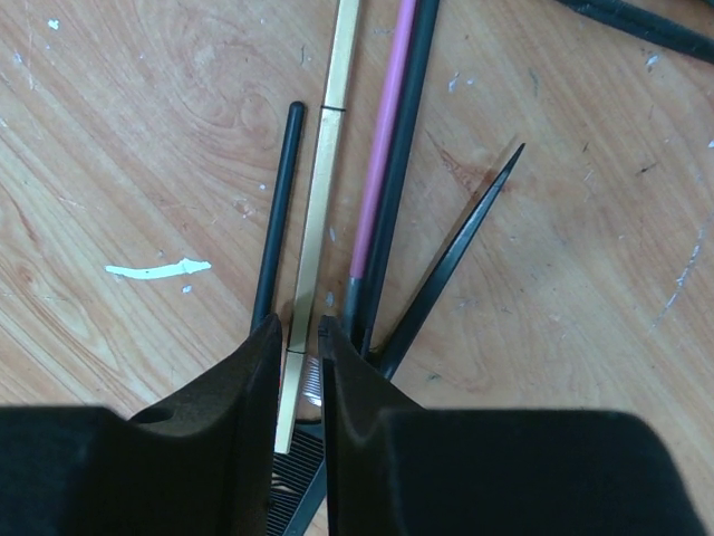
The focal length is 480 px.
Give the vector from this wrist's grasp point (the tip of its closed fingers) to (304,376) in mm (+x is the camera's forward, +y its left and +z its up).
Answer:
(12, 1, -18)

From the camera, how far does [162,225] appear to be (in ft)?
0.467

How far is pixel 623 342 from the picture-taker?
15.8 centimetres

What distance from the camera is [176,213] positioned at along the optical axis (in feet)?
0.464

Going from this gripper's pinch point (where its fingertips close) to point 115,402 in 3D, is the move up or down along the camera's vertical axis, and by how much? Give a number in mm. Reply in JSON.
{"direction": "down", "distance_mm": 29}

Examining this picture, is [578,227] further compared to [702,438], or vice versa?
[702,438]

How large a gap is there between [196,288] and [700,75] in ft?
0.501

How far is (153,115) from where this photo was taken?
13.1 centimetres

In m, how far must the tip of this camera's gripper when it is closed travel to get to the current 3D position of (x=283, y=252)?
0.024

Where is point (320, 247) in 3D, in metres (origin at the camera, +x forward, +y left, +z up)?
(0.145, 0.011, 0.006)

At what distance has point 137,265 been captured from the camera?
0.482 feet

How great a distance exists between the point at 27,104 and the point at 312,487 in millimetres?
157

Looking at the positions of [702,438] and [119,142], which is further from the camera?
[702,438]

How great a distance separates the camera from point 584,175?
0.140m

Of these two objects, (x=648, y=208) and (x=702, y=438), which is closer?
(x=648, y=208)

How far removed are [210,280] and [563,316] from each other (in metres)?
0.112

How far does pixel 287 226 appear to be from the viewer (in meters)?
0.143

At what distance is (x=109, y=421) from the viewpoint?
0.033m

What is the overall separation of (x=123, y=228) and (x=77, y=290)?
1.11 inches

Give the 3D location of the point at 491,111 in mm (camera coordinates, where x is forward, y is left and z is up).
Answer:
(133, -36, 43)

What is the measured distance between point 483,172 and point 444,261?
28mm

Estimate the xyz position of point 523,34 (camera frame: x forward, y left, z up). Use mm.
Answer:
(127, -43, 61)

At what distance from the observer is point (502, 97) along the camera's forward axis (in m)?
0.132

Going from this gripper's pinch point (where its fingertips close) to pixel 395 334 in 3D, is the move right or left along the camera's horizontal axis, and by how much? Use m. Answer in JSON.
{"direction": "right", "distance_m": 0.029}

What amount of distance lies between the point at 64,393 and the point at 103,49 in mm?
116
